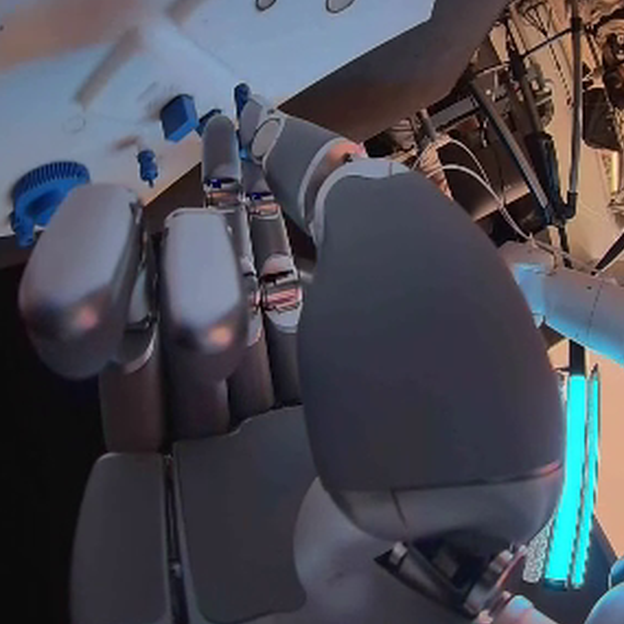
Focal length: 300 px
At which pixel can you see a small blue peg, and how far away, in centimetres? (x=180, y=114), 15.3 centimeters
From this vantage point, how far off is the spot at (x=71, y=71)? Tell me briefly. Looking through the camera, the spot at (x=71, y=71) is about 9.3 centimeters away.
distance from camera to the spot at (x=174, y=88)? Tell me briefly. From where the picture was taken, the spot at (x=174, y=88) is about 14.4 centimeters away.
